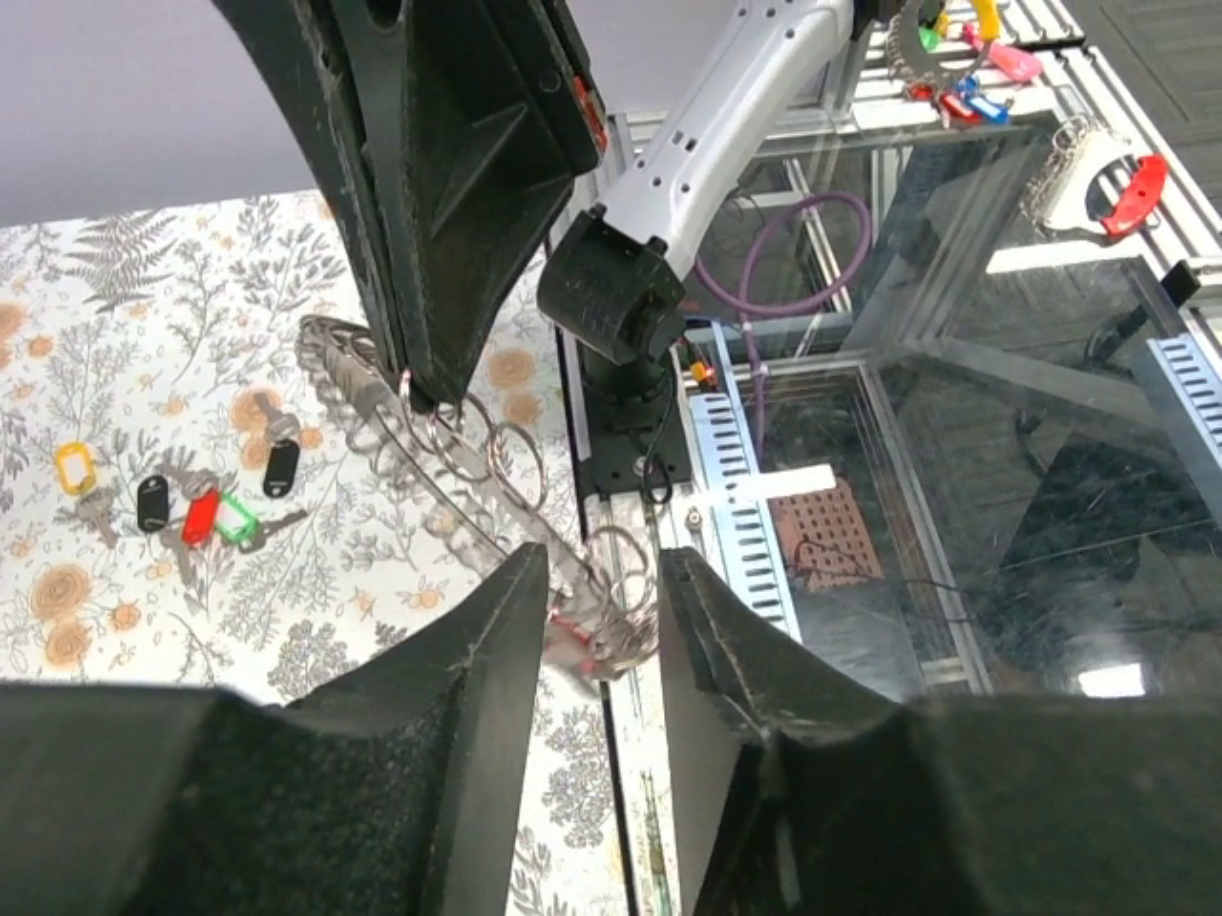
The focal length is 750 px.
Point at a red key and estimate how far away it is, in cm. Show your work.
Pixel: (201, 516)
Edge pixels: (192, 544), (208, 491)
Size in the image = √((208 − 192)² + (544 − 491)²) = 55 px
Physical size ≈ 4.1 cm
Depth = focal length × physical size ÷ size in the image = 750 × 4.1 ÷ 55 = 55.9 cm
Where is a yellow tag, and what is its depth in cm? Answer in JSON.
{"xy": [73, 462], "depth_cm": 56.1}
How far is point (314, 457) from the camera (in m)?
0.560
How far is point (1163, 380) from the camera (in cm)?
57.9
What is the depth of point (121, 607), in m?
0.507
